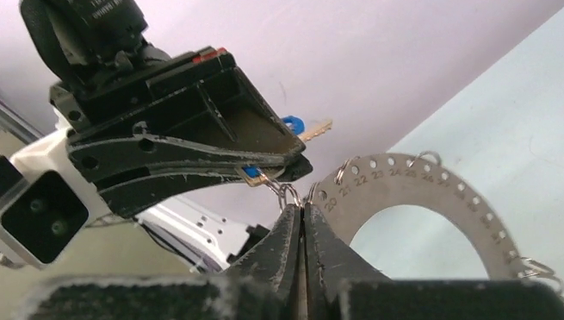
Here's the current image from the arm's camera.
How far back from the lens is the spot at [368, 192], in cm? Around 18.2 cm.
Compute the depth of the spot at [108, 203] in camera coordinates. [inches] Its depth is about 8.2 in.
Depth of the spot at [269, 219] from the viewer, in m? Looks like 0.848 m.
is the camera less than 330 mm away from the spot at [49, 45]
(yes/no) yes
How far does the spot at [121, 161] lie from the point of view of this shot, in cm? The camera is 19.4 cm from the spot at [121, 161].
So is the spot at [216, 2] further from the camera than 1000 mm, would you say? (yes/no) no
